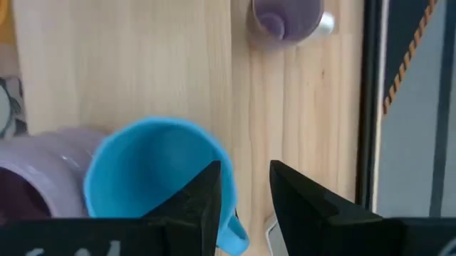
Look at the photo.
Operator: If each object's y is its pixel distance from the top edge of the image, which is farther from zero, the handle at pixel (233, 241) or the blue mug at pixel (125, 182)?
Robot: The handle
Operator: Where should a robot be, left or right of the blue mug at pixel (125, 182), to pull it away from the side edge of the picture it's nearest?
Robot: Right
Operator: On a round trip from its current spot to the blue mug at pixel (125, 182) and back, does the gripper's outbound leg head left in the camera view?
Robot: Yes
